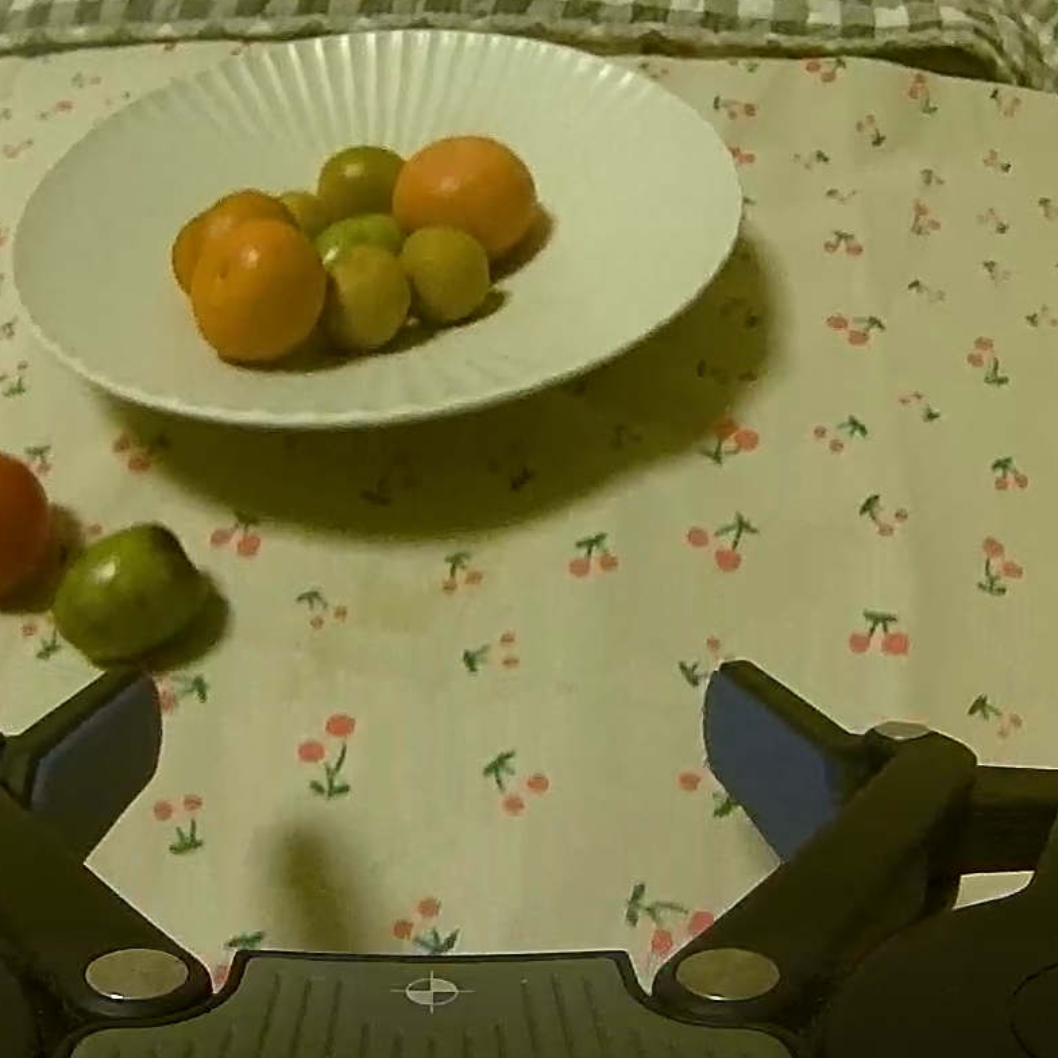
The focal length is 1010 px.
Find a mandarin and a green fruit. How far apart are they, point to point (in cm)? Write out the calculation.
Mandarin: pixel (257, 293), depth ≈ 23.5 cm
Green fruit: pixel (130, 591), depth ≈ 20.6 cm
Gap in the image plane ≈ 7.1 cm
Depth gap = 23.5 − 20.6 = 2.9 cm
Total distance = √(gap in the image plane² + depth gap²) = √(7.1² + 2.9²) = 7.7 cm
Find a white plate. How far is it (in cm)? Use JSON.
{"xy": [638, 184], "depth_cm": 29.3}
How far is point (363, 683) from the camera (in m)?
0.208
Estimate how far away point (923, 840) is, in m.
0.072
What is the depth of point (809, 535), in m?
0.227
